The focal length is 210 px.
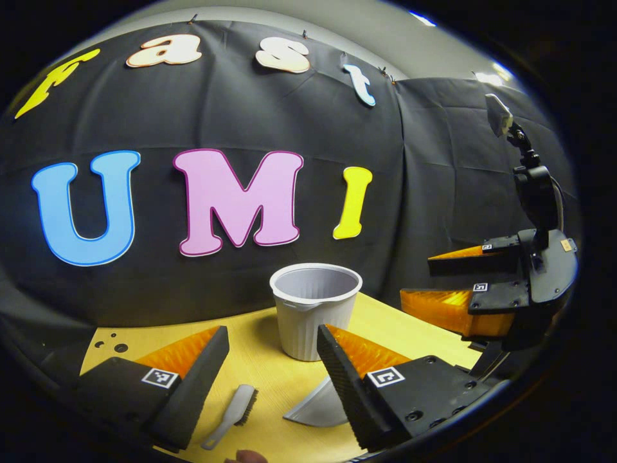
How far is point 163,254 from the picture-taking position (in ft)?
1.40

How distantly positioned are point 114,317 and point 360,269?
976mm

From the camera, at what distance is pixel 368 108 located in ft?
2.40

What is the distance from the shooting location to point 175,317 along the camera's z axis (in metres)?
0.48

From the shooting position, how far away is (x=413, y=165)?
0.93 m

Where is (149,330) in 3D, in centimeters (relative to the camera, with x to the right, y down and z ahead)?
(-47.8, 35.9, 42.5)

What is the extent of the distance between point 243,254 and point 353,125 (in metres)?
0.66

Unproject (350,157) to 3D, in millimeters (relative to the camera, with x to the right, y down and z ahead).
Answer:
(163, -303, 703)

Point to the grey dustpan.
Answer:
[316,406]

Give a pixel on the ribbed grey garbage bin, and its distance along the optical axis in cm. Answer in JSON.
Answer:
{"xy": [315, 308], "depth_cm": 36.6}

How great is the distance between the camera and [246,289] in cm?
57.5

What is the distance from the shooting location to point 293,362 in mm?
423

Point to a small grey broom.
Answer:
(233, 415)

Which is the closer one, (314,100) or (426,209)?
(314,100)

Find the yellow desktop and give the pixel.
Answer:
[259,366]

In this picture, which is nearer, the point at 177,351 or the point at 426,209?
the point at 177,351

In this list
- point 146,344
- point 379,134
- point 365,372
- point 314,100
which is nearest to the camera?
point 365,372

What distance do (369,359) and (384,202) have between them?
0.89 metres

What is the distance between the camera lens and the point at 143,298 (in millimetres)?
412

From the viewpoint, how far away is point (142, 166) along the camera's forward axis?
13.61 inches

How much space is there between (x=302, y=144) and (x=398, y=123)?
2.249 ft
